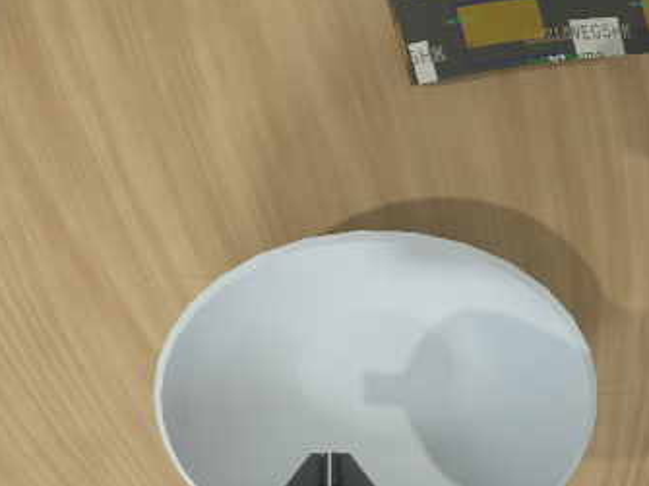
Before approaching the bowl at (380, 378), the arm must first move 2.4 centimetres right and 0.0 centimetres up.
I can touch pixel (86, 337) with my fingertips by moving 13.3 centimetres left, 0.8 centimetres up and 7.9 centimetres forward.
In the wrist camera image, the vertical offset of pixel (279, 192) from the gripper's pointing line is 8.4 centimetres up.
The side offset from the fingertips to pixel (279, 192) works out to 2.0 centimetres left.
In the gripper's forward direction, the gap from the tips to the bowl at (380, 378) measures 5.9 centimetres.
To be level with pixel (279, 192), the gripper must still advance 5.8 centimetres.
